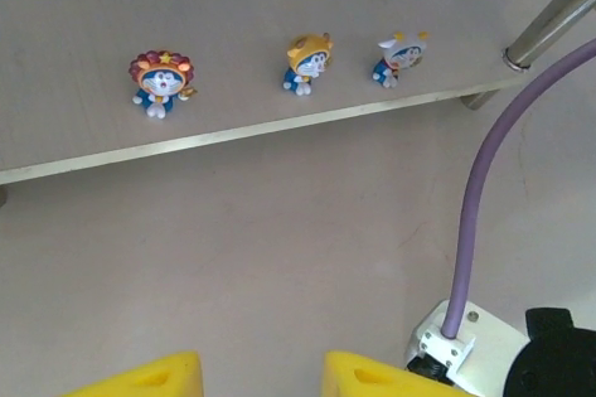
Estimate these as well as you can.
In terms of distance to the camera, which is greater: the whitish figurine at (398, 58) or the red-topped figurine at (161, 82)? Tell me briefly. Answer: the whitish figurine
What would you say the width of the orange-topped figurine at (308, 63) is, in cm? No need to be exact. Tell me briefly. Answer: Best guess: 3 centimetres.
What's the end-to-end length of the orange-topped figurine at (308, 63), in cm? No need to be exact. Answer in a sentence. Answer: It's about 4 centimetres long.
Guess how far the orange-topped figurine at (308, 63) is from the lens. In cm, please. No need to be exact. Answer in a sentence. Answer: The depth is 34 centimetres.
How wide does the red-topped figurine at (161, 82) measure, in cm? No need to be exact. Tell me briefly. Answer: roughly 3 centimetres
